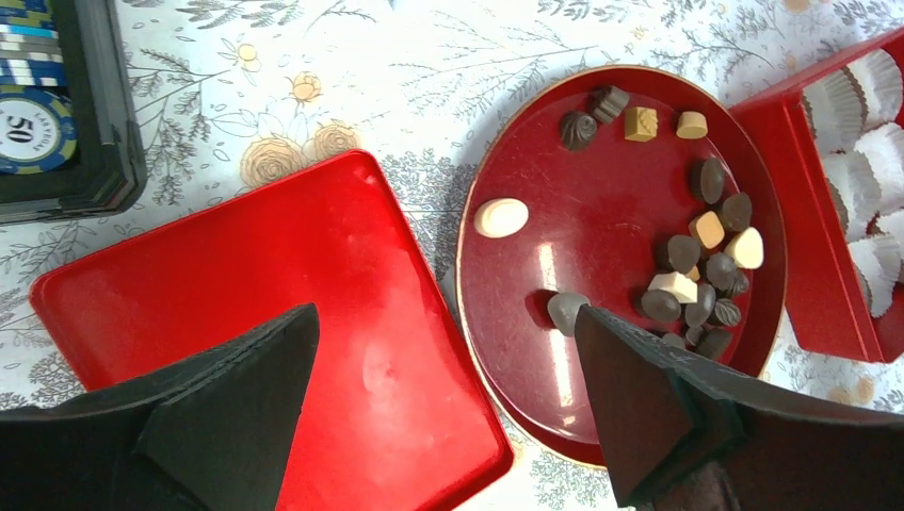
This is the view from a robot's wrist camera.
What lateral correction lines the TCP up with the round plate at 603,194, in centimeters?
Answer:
It's 11.9 centimeters to the right.
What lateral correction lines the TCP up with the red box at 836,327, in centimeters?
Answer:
It's 33.5 centimeters to the right.
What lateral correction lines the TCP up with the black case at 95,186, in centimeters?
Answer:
It's 16.3 centimeters to the left.
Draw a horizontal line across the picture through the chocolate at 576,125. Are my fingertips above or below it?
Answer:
In the picture, the fingertips are below the chocolate at 576,125.
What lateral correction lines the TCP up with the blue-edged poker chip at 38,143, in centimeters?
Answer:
It's 18.7 centimeters to the left.
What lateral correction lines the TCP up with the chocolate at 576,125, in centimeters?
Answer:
It's 9.0 centimeters to the right.
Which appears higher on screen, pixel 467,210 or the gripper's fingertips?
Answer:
Pixel 467,210 is higher in the image.
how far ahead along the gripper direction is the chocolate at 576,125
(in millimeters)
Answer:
207 millimeters more.
